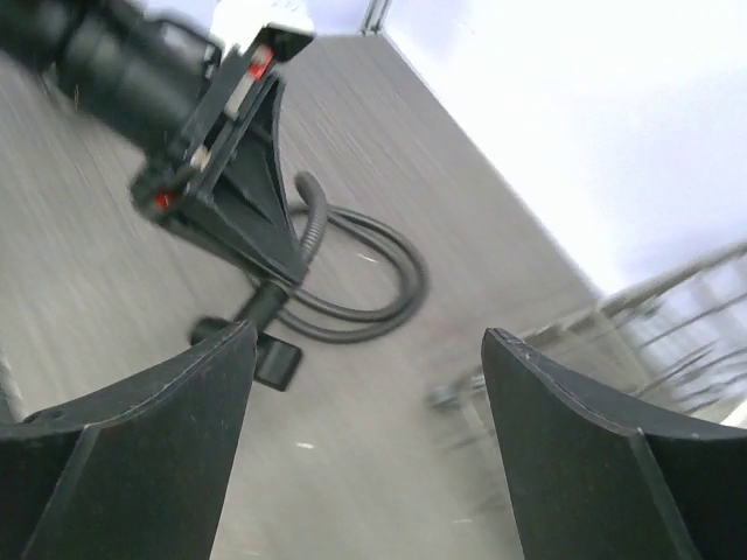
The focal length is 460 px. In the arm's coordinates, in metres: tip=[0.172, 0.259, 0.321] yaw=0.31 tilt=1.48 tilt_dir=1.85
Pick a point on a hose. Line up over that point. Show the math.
Hose: at (367, 230)
Spot straight below the gripper: (251, 490)
Error right in the picture ~ 0.098 m
Error up in the picture ~ 0.311 m
Picture right, in the arm's axes = (cos(yaw), sin(yaw)) = (cos(0.31), sin(0.31)) = (0.952, 0.305)
Picture up, in the arm's axes = (-sin(yaw), cos(yaw)) = (-0.305, 0.952)
Move = error right * picture right + error up * picture up = 0.098 * (0.952, 0.305) + 0.311 * (-0.305, 0.952) = (-0.002, 0.326) m
Goal = tip + move = (0.172, 0.259) + (-0.002, 0.326) = (0.170, 0.585) m
Distance to move = sqrt((-0.002)**2 + 0.326**2) = 0.326 m
Lined up before the move (within 0.02 m)? 0.326 >= 0.02, so no
